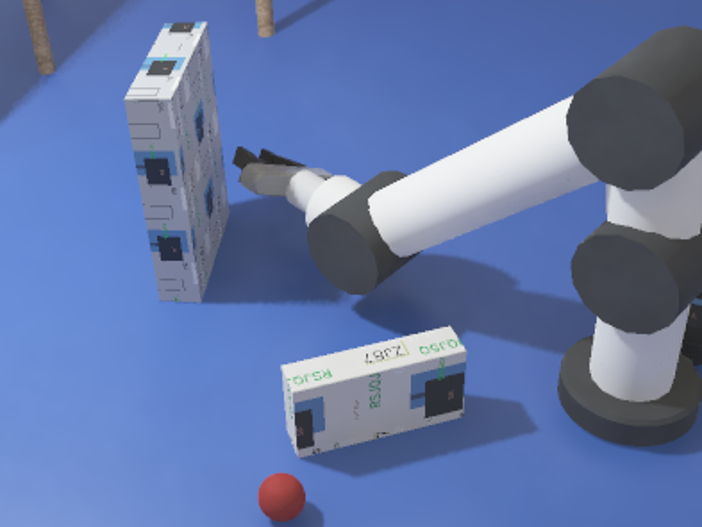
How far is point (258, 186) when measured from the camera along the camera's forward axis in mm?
1137

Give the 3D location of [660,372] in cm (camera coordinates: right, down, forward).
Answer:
(27.9, 9.9, 96.1)

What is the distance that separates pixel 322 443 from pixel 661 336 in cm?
32.2

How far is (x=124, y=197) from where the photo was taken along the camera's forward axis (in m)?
1.34

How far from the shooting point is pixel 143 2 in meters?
1.86

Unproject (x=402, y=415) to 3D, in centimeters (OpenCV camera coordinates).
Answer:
(4.8, 14.6, 98.5)

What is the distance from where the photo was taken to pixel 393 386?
958mm

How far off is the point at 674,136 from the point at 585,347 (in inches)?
12.21

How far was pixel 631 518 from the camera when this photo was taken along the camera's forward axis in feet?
3.01

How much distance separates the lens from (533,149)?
894mm

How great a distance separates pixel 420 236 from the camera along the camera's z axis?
1.02 m

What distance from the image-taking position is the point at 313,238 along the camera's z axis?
109.3 cm

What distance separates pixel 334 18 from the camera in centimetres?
176.7

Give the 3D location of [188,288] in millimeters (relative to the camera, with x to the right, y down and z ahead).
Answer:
(-187, 29, 1148)
